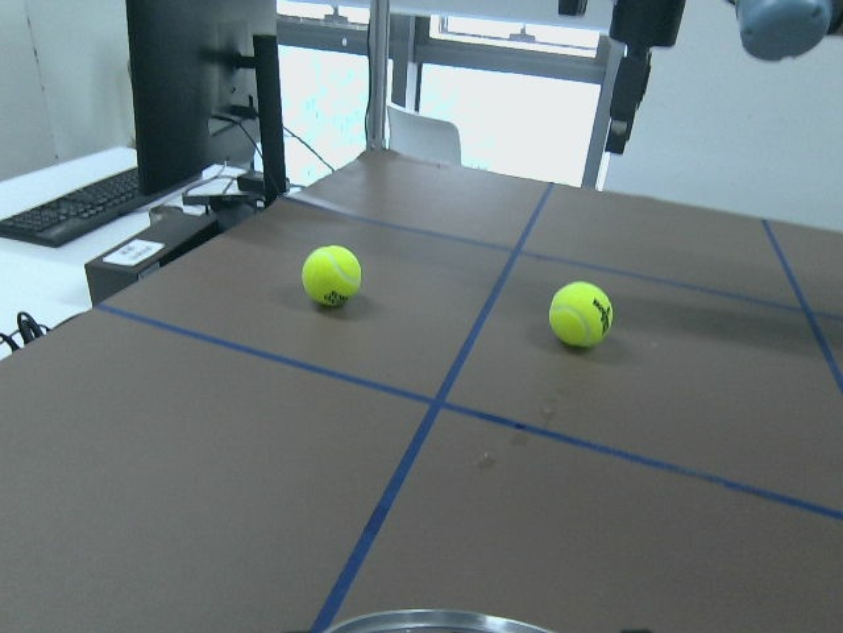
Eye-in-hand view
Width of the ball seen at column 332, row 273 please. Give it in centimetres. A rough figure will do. The ball seen at column 332, row 273: about 7 cm.
